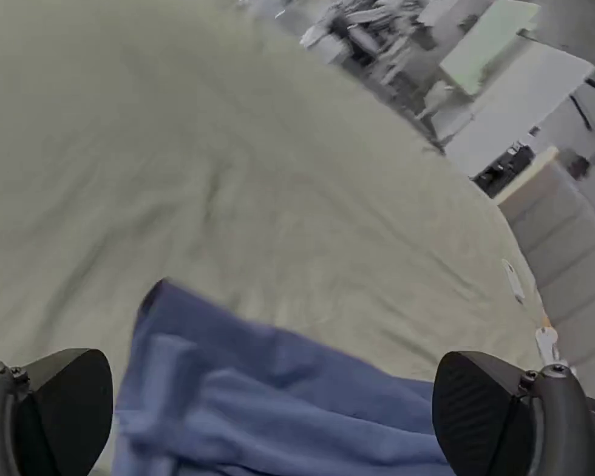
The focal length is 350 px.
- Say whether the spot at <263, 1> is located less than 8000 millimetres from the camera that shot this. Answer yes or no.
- yes
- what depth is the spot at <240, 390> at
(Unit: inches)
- roughly 9.2 inches
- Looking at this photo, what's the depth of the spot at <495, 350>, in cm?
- roughly 57.6 centimetres
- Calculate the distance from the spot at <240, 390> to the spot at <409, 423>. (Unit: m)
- roughly 0.197 metres
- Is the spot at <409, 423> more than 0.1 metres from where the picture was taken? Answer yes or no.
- yes
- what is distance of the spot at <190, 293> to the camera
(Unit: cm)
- roughly 24.9 centimetres
